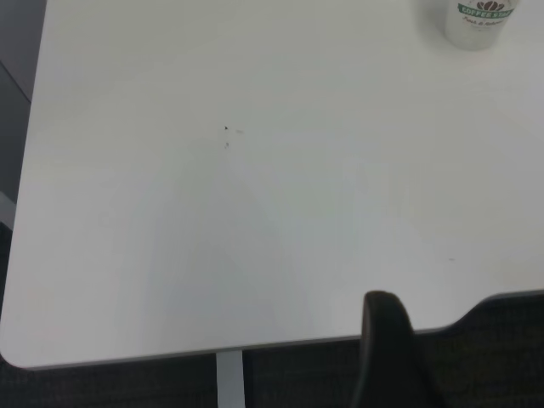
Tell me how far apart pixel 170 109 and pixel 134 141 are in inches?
2.19

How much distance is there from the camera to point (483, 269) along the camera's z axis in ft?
1.64

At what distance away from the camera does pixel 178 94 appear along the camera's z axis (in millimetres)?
604

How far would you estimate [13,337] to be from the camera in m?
0.49

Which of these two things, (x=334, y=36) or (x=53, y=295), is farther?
(x=334, y=36)

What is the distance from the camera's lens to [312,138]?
22.43 inches

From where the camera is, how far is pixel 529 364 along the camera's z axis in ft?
4.22

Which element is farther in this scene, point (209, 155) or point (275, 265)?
point (209, 155)

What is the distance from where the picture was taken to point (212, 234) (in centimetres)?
52.9

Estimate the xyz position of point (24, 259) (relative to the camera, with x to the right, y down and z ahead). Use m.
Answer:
(-0.254, 0.050, 0.528)

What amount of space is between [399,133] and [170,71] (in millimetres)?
275

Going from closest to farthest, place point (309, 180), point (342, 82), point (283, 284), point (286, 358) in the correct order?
point (283, 284) < point (309, 180) < point (342, 82) < point (286, 358)

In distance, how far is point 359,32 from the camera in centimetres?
62.7

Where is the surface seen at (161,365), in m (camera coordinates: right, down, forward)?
(-0.298, 0.396, 1.337)

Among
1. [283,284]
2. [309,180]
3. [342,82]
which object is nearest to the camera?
[283,284]

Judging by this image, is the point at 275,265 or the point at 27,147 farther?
the point at 27,147

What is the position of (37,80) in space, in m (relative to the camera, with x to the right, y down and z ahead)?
(-0.285, -0.155, 0.625)

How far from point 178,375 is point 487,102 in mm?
1038

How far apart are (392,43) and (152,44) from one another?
288mm

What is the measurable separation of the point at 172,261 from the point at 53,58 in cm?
31.2

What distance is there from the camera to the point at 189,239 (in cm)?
52.8

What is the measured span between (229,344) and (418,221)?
0.22 m

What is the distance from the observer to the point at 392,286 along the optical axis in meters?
0.49
